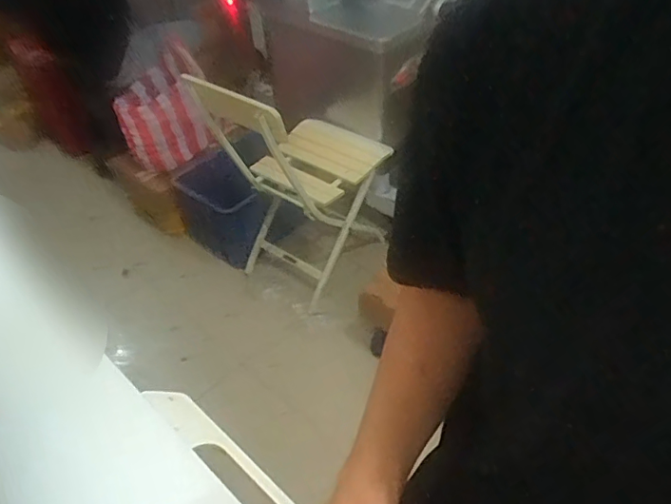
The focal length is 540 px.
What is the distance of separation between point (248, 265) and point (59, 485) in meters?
1.492

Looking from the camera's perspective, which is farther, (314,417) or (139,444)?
(314,417)

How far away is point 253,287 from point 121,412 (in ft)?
4.534

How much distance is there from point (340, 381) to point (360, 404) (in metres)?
0.099

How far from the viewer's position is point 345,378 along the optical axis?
1.803 metres

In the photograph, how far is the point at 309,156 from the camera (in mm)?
1765

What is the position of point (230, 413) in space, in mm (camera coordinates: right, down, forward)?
(-334, 512, 1711)

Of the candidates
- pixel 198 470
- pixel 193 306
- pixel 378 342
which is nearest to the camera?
pixel 198 470

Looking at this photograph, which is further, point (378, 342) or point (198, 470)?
point (378, 342)

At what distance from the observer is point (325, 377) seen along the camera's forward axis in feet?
5.868

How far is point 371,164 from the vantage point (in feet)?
5.772

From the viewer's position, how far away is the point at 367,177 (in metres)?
1.759

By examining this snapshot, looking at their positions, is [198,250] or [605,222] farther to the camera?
[198,250]

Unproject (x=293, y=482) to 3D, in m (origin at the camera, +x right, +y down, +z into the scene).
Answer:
(-0.129, 0.705, 1.648)

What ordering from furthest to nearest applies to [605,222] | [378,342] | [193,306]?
[193,306], [378,342], [605,222]

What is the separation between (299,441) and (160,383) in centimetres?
48.7

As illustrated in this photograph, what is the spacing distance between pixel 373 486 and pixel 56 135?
2.153 m

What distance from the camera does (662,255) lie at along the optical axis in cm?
40.2

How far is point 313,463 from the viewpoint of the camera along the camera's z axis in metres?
1.687

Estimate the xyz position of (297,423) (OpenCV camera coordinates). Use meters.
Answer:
(-0.124, 0.551, 1.730)

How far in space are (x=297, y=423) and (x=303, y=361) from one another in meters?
0.197

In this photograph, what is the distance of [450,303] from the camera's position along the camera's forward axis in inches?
17.18

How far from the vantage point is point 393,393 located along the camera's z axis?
1.438ft
